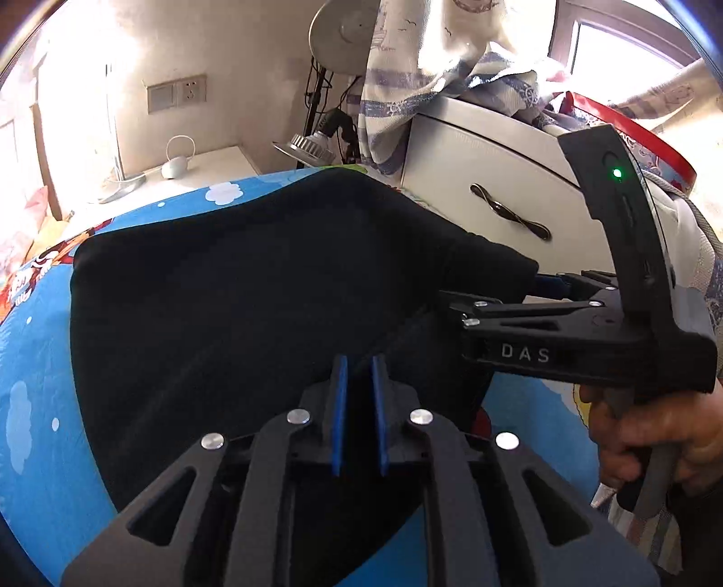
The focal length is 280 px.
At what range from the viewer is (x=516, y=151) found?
0.262 metres

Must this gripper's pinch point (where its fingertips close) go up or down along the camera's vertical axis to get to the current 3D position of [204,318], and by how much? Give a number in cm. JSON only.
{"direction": "up", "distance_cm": 2.3}

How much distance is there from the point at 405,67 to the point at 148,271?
1.381ft

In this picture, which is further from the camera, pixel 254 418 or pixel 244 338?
pixel 244 338

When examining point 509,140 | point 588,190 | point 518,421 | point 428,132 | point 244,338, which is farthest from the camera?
point 428,132

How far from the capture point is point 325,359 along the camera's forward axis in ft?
0.476

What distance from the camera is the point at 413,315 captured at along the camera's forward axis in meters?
0.174

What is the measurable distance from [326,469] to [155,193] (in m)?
0.628

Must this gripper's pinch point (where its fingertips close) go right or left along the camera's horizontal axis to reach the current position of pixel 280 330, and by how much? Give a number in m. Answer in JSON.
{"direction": "left", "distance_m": 0.044}

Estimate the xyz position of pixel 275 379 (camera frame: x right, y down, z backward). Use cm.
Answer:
(-4.2, 4.1, -13.2)

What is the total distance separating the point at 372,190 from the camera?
237mm

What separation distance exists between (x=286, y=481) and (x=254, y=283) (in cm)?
13.6

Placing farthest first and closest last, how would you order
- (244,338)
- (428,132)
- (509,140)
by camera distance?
1. (428,132)
2. (509,140)
3. (244,338)

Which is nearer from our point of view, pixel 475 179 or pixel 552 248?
pixel 552 248

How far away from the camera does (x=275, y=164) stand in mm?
800

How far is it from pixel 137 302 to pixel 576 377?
238 millimetres

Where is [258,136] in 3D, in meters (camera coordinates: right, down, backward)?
(-0.307, -0.487, -0.705)

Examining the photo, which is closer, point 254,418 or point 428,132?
point 254,418

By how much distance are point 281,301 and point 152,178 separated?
64.5 cm

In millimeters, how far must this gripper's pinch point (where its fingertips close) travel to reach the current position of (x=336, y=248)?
98

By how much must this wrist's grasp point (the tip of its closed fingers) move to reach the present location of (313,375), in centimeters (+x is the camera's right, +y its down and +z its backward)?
(-2.3, 0.5, -0.7)

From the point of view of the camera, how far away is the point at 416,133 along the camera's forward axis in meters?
0.387

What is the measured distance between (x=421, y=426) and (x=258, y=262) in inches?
5.97

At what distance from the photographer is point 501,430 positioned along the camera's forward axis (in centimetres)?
17.1

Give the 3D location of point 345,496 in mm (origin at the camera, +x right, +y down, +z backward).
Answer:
(-6, 87, -99)

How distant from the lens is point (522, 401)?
0.189 metres

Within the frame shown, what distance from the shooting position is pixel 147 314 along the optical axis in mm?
136
